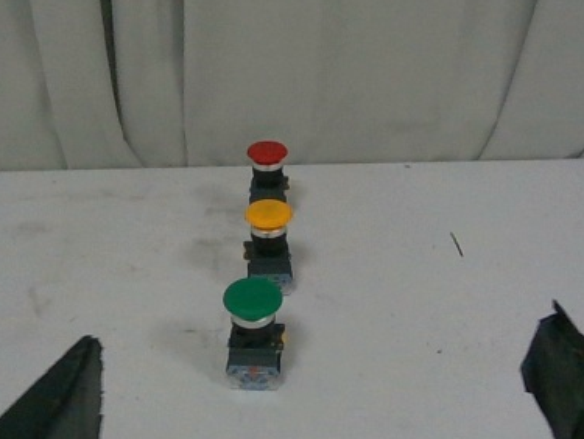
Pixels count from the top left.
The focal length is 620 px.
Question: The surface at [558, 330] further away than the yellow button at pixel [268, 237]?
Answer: No.

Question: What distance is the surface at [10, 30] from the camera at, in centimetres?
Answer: 58.3

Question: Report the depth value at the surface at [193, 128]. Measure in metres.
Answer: 0.660

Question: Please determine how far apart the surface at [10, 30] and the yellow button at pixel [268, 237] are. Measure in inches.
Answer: 13.5

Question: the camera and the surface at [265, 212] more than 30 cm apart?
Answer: Yes.

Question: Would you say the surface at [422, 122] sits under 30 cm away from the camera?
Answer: No.

